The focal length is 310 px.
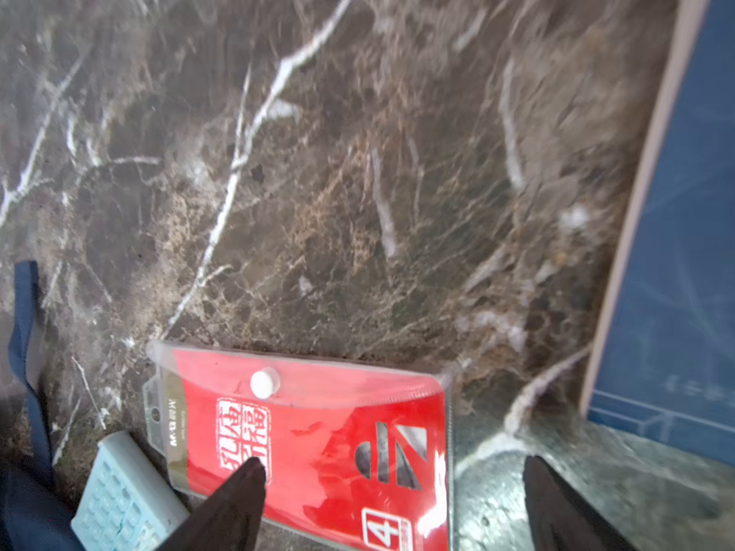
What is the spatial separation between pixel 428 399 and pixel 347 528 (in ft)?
0.236

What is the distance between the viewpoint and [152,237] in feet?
0.630

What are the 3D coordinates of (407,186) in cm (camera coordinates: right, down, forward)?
(1.6, -3.3, 12.3)

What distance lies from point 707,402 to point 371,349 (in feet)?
0.362

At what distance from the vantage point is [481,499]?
11.9 centimetres

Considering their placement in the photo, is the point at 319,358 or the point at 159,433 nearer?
the point at 319,358

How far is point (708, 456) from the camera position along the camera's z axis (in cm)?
8.2

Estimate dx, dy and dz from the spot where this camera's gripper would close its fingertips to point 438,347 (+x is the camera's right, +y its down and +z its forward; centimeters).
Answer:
(2.2, -2.3, 2.8)

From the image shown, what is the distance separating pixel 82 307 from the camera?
0.754 ft

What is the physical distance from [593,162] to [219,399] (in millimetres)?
191

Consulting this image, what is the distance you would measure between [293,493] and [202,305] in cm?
10.3

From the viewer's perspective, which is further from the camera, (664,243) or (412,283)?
(412,283)

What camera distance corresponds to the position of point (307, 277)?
0.147m

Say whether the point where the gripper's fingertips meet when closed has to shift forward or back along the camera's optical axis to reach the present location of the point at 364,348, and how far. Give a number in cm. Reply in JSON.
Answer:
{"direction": "forward", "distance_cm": 4.2}

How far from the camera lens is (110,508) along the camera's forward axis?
20.2cm

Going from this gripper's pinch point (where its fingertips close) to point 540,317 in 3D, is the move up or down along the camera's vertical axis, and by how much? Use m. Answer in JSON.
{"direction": "up", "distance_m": 0.036}

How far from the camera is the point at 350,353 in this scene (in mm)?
140

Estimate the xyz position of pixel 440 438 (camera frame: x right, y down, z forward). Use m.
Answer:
(0.028, 0.058, 0.116)

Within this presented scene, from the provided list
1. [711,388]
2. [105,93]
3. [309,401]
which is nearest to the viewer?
[711,388]

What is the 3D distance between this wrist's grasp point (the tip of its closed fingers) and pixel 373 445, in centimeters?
3.8

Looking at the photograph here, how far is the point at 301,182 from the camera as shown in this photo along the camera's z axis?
145 mm

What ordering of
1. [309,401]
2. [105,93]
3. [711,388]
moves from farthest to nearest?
[105,93]
[309,401]
[711,388]

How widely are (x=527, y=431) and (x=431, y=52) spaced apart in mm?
137

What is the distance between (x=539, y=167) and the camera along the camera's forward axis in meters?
0.102

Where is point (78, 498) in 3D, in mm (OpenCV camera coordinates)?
(-218, 158, 251)

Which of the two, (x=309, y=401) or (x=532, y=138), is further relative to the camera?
(x=309, y=401)

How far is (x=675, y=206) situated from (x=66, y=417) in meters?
0.374
